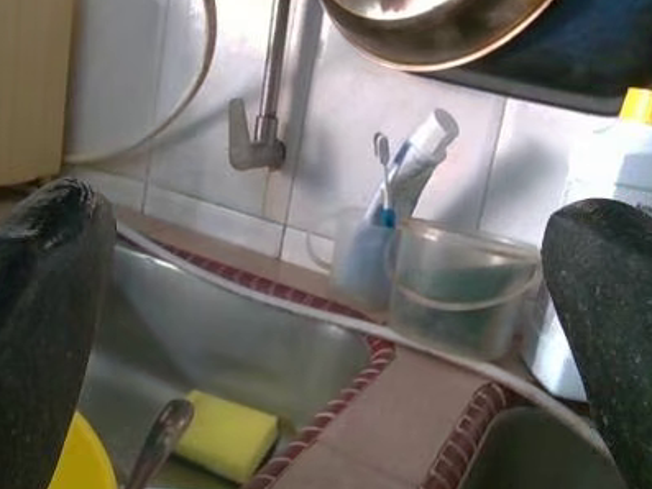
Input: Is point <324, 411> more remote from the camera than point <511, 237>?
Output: no
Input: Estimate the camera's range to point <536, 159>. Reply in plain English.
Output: Somewhere near 57.9 centimeters.
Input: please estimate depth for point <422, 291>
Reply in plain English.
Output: Maybe 51.3 centimeters.
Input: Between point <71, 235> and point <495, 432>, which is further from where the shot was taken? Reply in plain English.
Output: Point <495, 432>.
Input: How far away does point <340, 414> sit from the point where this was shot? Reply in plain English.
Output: 42.9 centimeters.
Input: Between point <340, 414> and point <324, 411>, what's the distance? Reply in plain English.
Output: Roughly 1.3 centimeters.
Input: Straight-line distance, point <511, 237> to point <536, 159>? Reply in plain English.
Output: Around 7.2 centimeters.
